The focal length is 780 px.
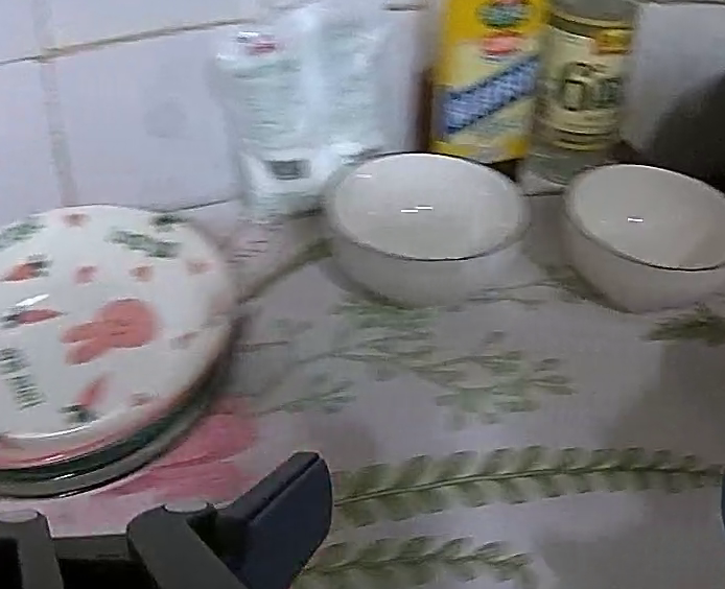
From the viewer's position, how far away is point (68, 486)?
1.199ft

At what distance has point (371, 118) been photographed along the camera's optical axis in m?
0.528

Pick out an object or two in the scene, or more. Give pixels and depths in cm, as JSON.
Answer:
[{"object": "plates", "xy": [60, 338], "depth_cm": 44.5}]

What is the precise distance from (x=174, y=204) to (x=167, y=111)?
75 millimetres

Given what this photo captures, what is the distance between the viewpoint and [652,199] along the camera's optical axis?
0.508m

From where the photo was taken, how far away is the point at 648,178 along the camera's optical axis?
0.508 meters

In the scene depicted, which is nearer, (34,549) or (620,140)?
(34,549)

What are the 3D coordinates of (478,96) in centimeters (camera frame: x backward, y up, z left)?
(-51.0, 13.3, -7.6)

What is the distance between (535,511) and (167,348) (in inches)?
8.69

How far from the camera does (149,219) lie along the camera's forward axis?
0.491 m

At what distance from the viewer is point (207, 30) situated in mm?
481

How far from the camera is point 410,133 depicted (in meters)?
0.569

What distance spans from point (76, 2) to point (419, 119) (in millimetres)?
258

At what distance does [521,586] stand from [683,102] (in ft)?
1.605

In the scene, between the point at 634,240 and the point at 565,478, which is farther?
the point at 634,240

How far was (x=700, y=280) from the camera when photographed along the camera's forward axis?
0.435 metres

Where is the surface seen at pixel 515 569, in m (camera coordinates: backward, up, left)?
(-0.356, -0.133, -0.070)

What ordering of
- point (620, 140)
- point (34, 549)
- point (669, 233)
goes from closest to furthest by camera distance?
point (34, 549)
point (669, 233)
point (620, 140)
